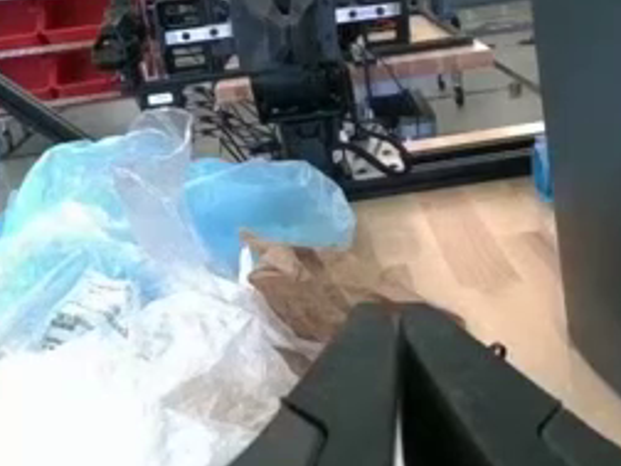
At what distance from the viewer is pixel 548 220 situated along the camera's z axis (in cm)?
61.3

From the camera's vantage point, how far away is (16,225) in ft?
1.724

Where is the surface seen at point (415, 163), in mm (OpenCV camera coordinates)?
(101, -67, 759)

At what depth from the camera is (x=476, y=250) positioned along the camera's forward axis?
0.582 meters

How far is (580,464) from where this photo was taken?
0.064 m

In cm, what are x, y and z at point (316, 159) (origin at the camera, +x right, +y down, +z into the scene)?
(0.6, -6.9, 73.8)

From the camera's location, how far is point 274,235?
0.549m

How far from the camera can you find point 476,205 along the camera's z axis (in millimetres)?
665

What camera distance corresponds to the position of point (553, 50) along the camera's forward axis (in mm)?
380

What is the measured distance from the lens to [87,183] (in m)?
0.511

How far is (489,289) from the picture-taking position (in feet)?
1.699

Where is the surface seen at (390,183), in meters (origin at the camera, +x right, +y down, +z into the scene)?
(0.074, -0.046, 0.728)
